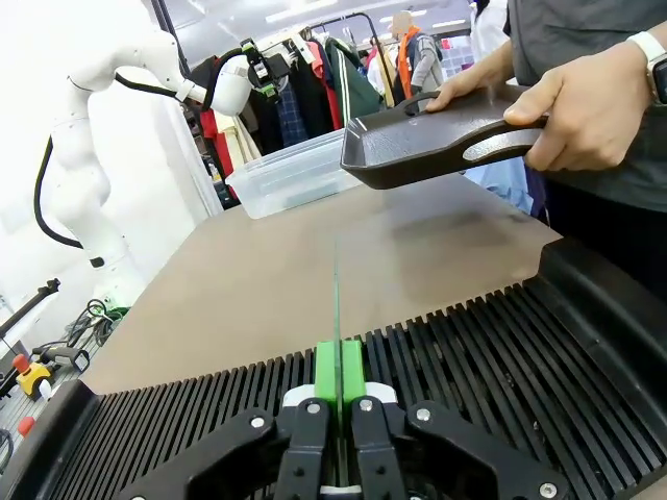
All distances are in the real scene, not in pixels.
point 566,83 distance from point 519,284 - 16.1cm.
point 413,188 z distance from camera - 62.7cm.
larger camera distance point 566,83 or point 468,242 - Point 468,242.
distance from point 293,241 to point 236,156 - 150.4cm.
estimated depth of point 293,241 - 57.8cm.
